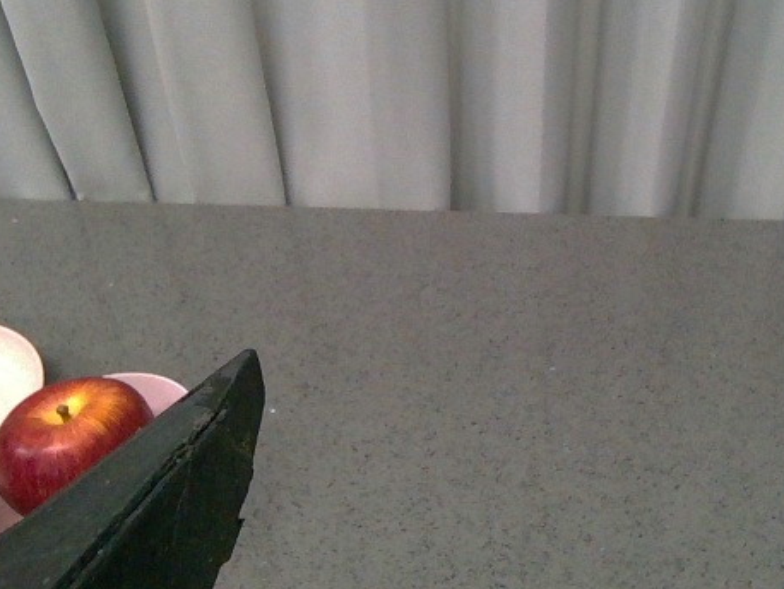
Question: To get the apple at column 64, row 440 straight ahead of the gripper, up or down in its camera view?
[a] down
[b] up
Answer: [a] down

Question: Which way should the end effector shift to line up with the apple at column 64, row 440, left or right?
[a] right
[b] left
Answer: [b] left

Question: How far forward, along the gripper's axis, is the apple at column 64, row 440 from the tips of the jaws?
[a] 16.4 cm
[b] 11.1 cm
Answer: [a] 16.4 cm

